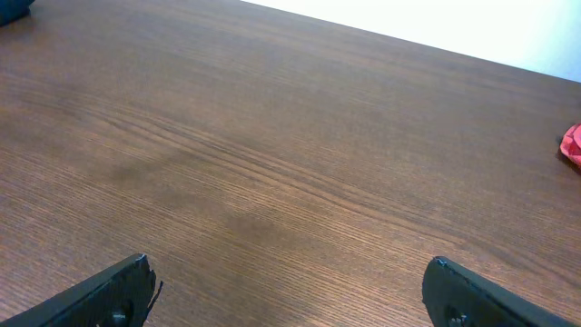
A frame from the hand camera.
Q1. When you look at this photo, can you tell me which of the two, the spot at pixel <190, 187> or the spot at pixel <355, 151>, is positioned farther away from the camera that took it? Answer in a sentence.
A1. It would be the spot at pixel <355, 151>.

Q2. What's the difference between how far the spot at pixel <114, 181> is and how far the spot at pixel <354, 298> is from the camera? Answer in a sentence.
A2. The gap is 0.05 metres.

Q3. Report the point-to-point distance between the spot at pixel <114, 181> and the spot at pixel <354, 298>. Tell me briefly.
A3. Roughly 0.23 metres.

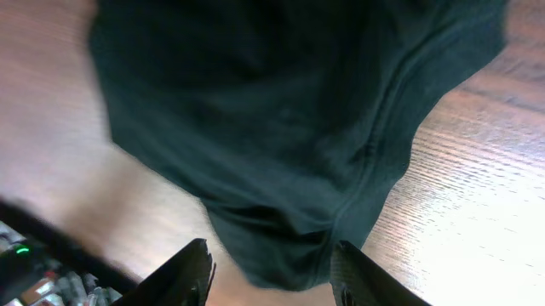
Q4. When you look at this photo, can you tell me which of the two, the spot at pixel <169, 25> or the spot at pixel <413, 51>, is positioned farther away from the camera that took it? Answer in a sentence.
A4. It would be the spot at pixel <169, 25>.

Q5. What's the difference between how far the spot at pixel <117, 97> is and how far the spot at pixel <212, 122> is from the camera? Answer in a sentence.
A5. The gap is 0.04 metres.

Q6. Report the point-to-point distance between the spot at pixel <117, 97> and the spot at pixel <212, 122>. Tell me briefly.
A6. Roughly 0.09 metres.

